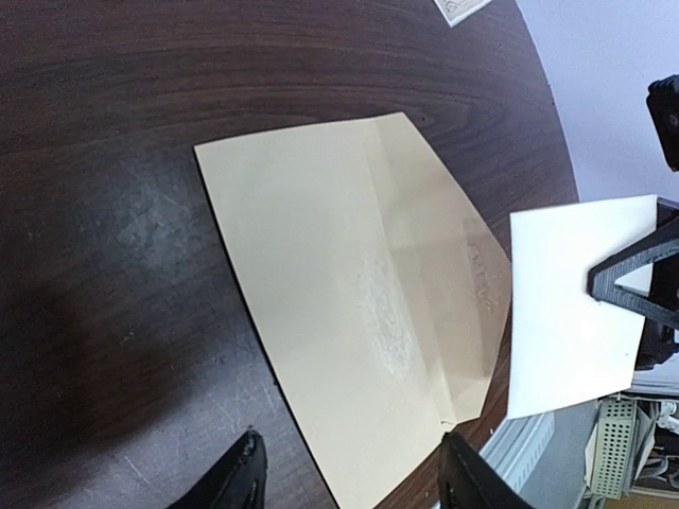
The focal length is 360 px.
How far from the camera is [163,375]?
12.3 centimetres

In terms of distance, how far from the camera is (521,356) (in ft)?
0.569

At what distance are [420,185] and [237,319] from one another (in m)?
0.145

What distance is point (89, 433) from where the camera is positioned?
3.96 inches

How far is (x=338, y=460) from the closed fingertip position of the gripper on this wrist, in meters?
0.095

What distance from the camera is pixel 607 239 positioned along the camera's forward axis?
0.152 meters

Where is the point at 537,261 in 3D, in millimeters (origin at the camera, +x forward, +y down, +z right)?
(158, -2, 92)

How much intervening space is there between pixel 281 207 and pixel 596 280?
0.532 feet

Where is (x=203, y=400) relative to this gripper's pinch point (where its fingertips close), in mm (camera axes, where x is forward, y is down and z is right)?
(39, 3, -61)

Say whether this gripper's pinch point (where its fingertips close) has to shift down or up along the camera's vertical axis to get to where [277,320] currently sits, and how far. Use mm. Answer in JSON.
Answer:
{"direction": "up", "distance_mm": 28}

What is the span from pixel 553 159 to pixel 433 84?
0.925 ft

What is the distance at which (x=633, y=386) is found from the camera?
1.840 feet

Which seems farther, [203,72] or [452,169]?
[452,169]

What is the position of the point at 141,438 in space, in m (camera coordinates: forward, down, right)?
(0.113, 0.068, -0.082)

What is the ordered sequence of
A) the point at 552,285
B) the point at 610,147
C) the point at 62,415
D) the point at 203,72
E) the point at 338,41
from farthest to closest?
the point at 610,147 > the point at 338,41 > the point at 552,285 > the point at 203,72 > the point at 62,415

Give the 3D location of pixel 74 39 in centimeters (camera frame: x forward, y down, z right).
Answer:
(9.8, -9.4, -11.4)

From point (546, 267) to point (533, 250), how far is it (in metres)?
0.013

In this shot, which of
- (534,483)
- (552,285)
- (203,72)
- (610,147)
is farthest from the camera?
(610,147)

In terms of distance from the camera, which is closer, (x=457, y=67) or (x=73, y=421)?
(x=73, y=421)

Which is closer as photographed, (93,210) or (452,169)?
(93,210)

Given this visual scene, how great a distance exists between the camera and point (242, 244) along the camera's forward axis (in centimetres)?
14.7

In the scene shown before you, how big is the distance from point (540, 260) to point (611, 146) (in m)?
0.511

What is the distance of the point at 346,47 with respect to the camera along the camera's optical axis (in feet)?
0.633

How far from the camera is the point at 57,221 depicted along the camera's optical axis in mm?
99

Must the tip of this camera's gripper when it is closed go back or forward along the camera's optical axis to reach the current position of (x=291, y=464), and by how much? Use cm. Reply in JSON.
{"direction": "forward", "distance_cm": 6.3}

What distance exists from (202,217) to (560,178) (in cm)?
48.4

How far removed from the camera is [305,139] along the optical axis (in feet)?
0.559
